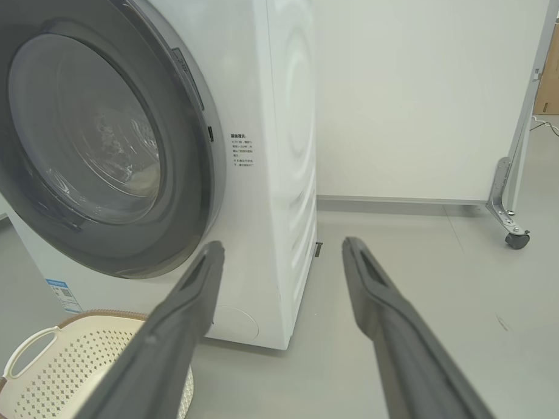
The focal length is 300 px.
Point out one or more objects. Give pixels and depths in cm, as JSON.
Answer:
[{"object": "basket", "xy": [61, 362], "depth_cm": 57.4}]

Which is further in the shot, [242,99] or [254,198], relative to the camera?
[254,198]

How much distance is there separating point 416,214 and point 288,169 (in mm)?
803

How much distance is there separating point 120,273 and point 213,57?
0.410m

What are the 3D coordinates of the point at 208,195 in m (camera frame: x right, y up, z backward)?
(-0.099, 0.019, -0.422)

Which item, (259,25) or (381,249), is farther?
(381,249)

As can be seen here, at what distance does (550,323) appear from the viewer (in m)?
0.659

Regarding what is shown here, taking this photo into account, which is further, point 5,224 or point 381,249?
point 5,224

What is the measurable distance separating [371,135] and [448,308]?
57.8 centimetres

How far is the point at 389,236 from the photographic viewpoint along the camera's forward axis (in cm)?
101.2

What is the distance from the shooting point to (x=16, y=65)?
460 mm

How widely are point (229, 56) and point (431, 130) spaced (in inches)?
32.45

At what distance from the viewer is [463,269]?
0.843 m

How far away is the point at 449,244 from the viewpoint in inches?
37.53

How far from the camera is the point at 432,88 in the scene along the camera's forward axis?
0.912 meters

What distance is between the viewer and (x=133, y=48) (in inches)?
14.32

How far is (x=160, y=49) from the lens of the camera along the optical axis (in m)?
0.352

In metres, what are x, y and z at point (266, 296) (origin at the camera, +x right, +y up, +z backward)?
(-0.024, -0.160, -0.553)
